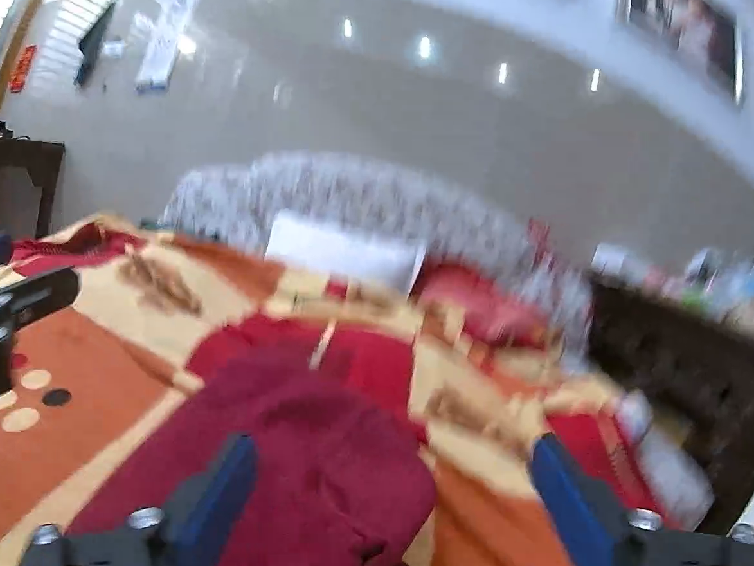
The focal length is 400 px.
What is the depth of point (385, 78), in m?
1.237
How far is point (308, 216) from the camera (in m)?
1.051
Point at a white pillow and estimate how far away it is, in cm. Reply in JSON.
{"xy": [303, 242], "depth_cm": 99.1}
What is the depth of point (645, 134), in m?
1.274
